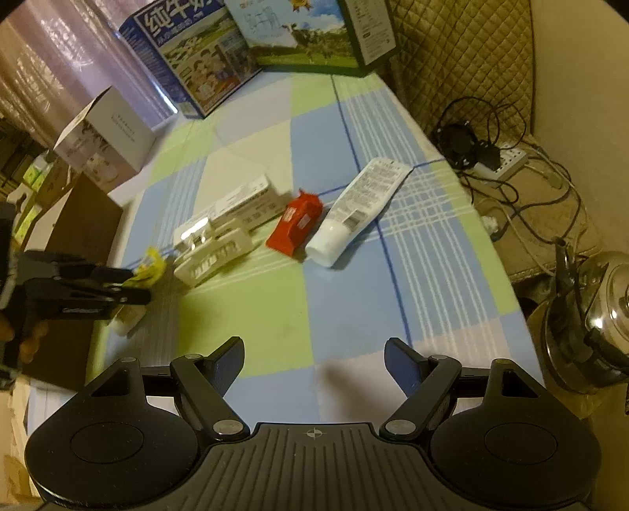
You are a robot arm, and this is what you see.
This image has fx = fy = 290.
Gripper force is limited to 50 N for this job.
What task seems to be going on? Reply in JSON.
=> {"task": "handling small items on a table with grippers"}
The spot at pixel (390,47) — depth? I need it in centimetres.
=> 38.8cm
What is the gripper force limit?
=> The gripper force limit is 50 N.
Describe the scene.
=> A table with a checked blue, green and white cloth holds a white tube, a small red packet and several boxes. A black gripper reaches in from the bottom, and another dark gripper is at the left. A kettle and a power strip with tangled cables are off to the right.
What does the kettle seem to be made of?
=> It seems to be made of shiny metal with dark handle parts.
